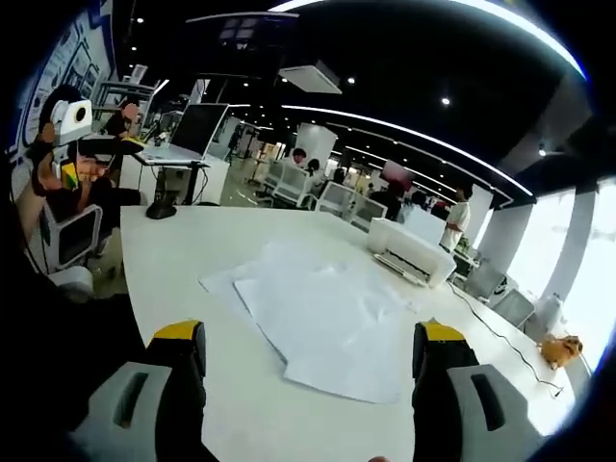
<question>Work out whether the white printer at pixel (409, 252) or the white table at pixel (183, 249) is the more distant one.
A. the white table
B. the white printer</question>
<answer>B</answer>
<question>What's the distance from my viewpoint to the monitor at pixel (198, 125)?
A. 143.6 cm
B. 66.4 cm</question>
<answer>B</answer>
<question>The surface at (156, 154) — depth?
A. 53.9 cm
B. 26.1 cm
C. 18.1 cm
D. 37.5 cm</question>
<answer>A</answer>
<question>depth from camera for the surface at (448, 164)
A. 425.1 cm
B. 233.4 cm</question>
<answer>A</answer>
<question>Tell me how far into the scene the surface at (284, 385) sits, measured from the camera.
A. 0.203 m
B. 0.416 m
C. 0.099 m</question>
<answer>A</answer>
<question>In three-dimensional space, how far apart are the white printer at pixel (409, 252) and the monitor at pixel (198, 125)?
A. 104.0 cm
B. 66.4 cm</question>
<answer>A</answer>
